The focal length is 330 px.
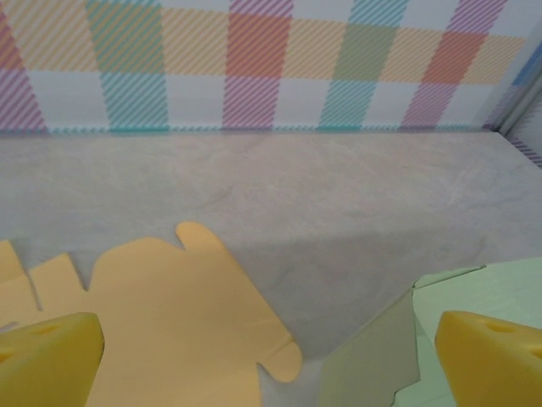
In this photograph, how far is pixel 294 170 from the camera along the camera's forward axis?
0.490 meters

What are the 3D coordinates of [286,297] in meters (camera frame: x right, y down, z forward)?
(0.021, 0.096, 0.345)

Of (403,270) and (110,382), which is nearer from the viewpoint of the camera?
(110,382)

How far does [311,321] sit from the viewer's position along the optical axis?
32.9cm

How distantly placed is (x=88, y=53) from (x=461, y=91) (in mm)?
636

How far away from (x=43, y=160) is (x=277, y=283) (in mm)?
341

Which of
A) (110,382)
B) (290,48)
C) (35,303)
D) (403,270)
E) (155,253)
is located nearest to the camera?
(110,382)

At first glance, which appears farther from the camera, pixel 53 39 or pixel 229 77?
pixel 229 77

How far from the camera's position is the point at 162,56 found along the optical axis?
45.6 centimetres

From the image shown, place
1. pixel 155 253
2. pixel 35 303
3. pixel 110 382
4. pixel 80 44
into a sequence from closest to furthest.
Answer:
pixel 110 382 → pixel 35 303 → pixel 155 253 → pixel 80 44

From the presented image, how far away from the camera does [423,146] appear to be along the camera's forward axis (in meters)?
0.591

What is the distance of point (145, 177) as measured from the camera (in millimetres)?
435

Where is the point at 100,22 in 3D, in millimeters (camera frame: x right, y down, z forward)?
(-207, -227, 410)

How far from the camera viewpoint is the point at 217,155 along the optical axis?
0.488 metres

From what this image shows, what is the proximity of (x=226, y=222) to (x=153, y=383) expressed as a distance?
7.38 inches

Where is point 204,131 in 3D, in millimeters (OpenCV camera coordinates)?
(-101, -120, 547)

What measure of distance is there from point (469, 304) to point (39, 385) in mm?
157

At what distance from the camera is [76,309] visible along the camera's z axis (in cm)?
30.2

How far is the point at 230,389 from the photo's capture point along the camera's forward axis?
0.276m

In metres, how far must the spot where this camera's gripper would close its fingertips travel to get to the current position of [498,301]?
0.117

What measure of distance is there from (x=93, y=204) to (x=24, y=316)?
0.140 metres

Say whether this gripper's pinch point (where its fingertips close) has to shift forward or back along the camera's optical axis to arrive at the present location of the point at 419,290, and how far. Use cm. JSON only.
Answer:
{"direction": "forward", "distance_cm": 5.1}

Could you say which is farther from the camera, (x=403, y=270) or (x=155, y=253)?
(x=403, y=270)

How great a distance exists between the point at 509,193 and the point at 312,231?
1.175 feet

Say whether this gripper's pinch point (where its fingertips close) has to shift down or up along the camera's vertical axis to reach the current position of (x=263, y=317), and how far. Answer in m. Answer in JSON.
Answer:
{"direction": "down", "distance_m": 0.075}

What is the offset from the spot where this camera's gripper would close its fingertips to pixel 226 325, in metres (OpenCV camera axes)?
(-0.038, 0.079, 0.221)

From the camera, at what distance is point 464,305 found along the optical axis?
0.145 metres
